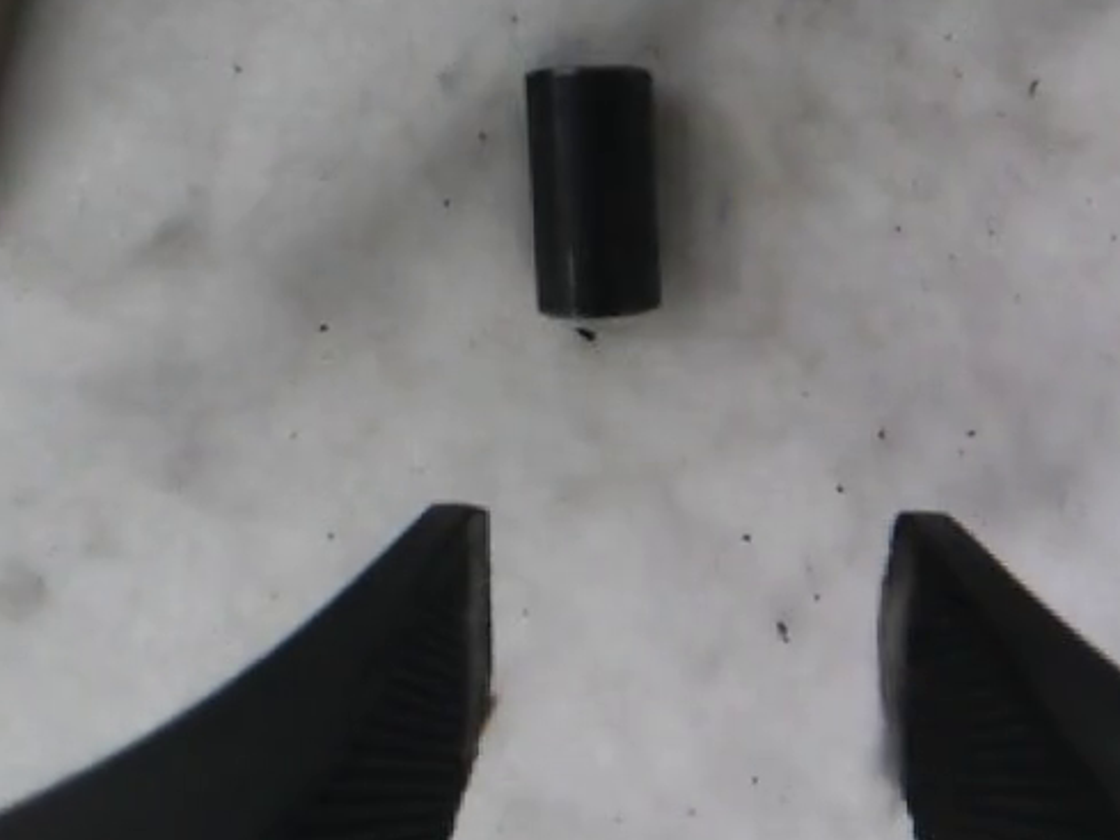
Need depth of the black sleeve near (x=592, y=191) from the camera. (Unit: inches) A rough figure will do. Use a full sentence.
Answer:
Along the camera's viewing axis, the black sleeve near (x=592, y=191) is 6 in out.
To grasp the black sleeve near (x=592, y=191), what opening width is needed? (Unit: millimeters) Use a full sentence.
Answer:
The true width of the black sleeve near (x=592, y=191) is 16 mm.
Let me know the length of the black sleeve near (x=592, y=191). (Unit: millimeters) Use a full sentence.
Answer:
The true length of the black sleeve near (x=592, y=191), not its pixel size, is 32 mm.
